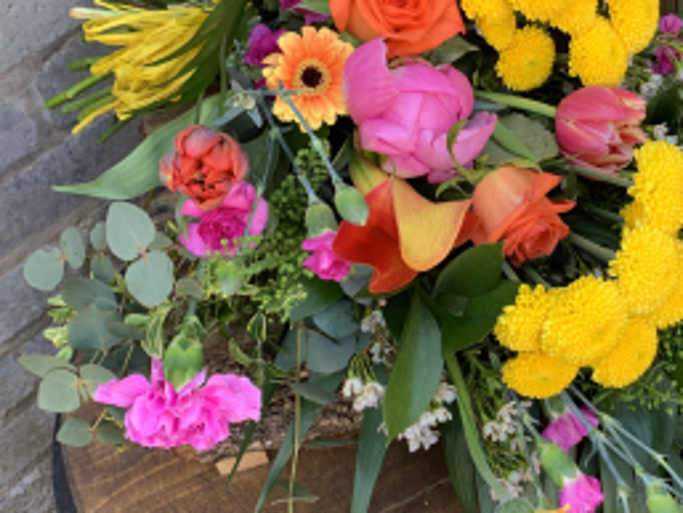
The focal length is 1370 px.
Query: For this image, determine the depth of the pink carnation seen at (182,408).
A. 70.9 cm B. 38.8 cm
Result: A
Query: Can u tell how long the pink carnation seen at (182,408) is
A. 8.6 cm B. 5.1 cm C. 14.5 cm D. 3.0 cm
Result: A
